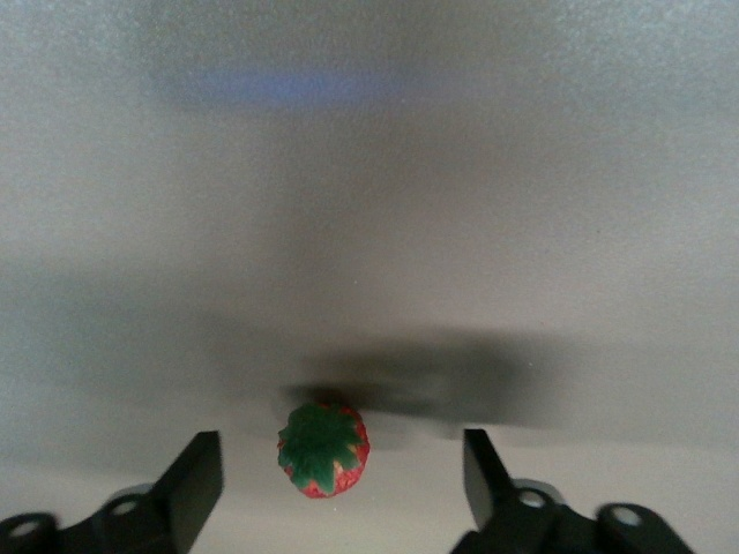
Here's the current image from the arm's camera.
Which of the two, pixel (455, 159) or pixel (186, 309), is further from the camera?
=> Farther: pixel (186, 309)
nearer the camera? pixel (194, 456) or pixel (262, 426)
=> Pixel (194, 456) is in front.
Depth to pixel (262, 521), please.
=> It's roughly 8.8in from the lens.
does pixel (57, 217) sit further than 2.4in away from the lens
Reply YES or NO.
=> YES
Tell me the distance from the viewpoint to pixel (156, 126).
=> 4.7in from the camera.
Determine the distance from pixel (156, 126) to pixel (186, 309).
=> That's roughly 2.5in.
